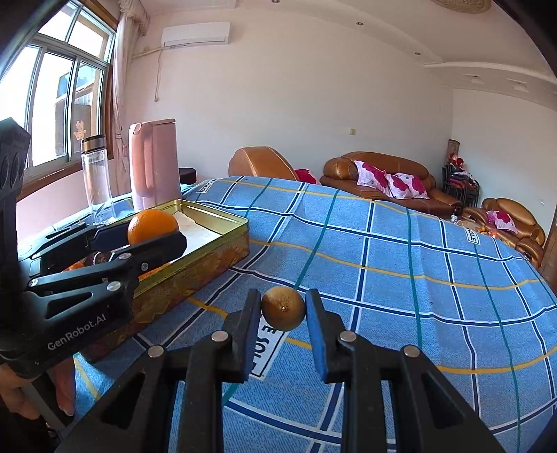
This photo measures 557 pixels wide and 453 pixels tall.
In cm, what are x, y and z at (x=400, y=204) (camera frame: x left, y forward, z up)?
(-132.6, 208.9, 39.8)

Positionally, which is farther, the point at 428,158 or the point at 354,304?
the point at 428,158

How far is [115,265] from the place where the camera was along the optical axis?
84mm

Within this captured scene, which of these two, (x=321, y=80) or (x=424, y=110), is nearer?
(x=321, y=80)

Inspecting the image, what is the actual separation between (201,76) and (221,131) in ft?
2.50

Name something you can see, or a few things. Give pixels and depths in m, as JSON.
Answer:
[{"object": "small brownish fruit", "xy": [283, 308], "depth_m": 0.111}, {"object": "blue checked cloth", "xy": [400, 265], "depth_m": 0.292}]

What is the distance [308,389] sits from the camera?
13.9cm

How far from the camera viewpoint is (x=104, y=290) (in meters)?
0.07

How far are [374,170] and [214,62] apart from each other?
2255mm

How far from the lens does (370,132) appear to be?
2575 mm

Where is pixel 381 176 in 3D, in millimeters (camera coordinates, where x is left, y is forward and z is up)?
(-1168, 2220, 742)

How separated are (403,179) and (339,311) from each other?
2.79 m

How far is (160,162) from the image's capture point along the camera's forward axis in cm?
40.9

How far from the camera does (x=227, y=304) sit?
0.725ft

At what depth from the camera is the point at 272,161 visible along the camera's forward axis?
4.452 feet

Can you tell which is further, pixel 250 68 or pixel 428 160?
pixel 428 160

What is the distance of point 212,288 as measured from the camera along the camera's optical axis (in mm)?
245

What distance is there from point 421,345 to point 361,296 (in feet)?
0.32
